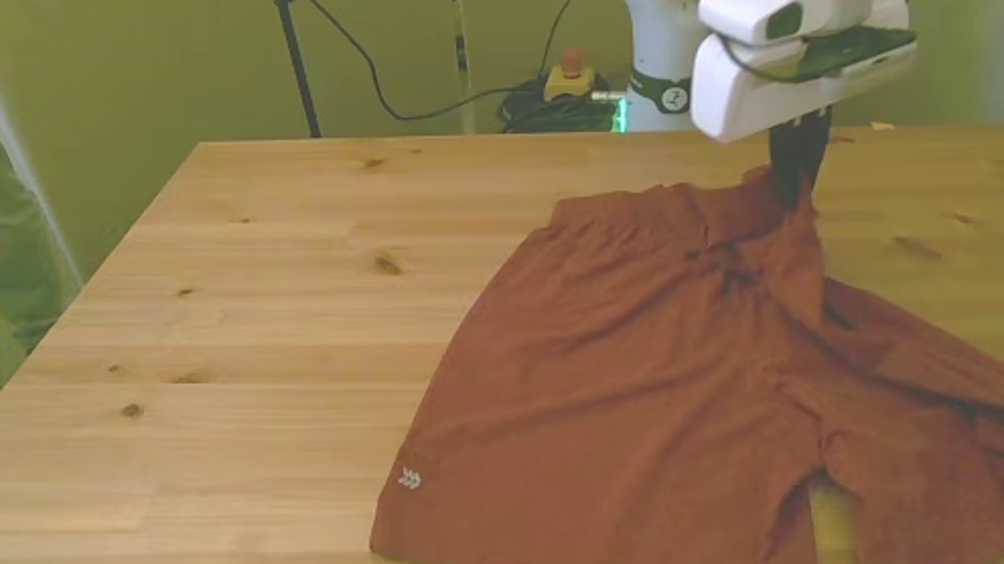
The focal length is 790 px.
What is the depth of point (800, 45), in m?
0.559
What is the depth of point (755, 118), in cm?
58.4
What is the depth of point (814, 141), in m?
0.641
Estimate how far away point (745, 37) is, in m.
0.532
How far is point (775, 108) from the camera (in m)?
0.590
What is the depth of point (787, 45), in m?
0.553
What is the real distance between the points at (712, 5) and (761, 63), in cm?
5.4
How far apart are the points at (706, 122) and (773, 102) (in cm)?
5.4
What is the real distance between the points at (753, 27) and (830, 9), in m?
0.059
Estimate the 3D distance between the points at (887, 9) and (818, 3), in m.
0.102
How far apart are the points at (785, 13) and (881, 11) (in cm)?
11.7
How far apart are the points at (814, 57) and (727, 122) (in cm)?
8.9
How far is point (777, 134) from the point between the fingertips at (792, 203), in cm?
7.9
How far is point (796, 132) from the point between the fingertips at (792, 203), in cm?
8.1
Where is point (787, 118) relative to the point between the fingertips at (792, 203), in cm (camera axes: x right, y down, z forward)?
-2.7, -6.6, -7.8
